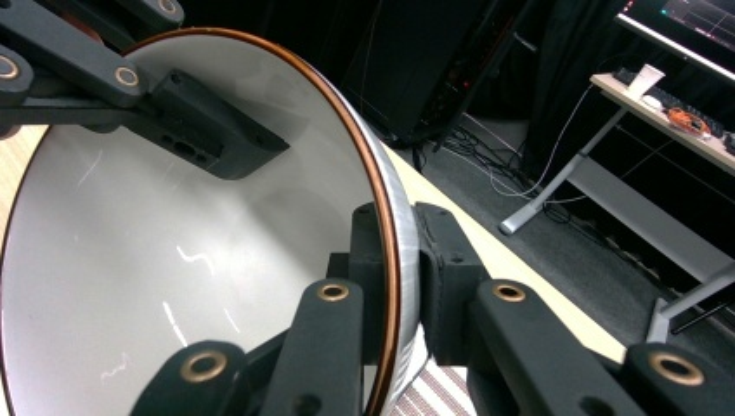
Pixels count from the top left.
The z-distance from the camera to the spot at x=342, y=260 is eight centimetres.
In the comparison between the spot at x=541, y=397 and the spot at x=153, y=267, the closer to the camera is the spot at x=541, y=397.
Looking through the camera, the spot at x=389, y=35 is about one hundred sixty-one centimetres away.
